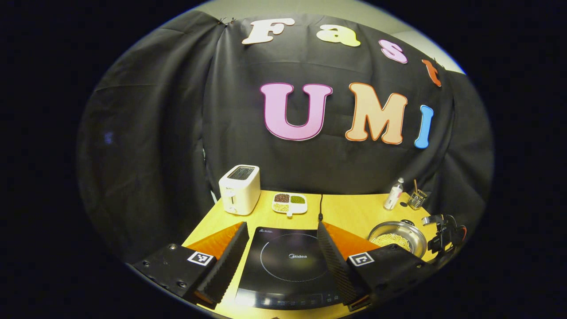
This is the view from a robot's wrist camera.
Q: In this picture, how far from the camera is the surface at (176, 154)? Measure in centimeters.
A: 56.5cm.
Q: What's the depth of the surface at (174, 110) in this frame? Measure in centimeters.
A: Maybe 48.2cm.
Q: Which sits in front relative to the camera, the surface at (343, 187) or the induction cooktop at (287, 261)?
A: Should be the induction cooktop at (287, 261).
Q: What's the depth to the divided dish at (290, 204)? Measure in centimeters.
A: The depth is 61.3cm.
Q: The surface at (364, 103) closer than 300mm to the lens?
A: no
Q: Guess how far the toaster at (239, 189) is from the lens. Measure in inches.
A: About 18.9in from the camera.
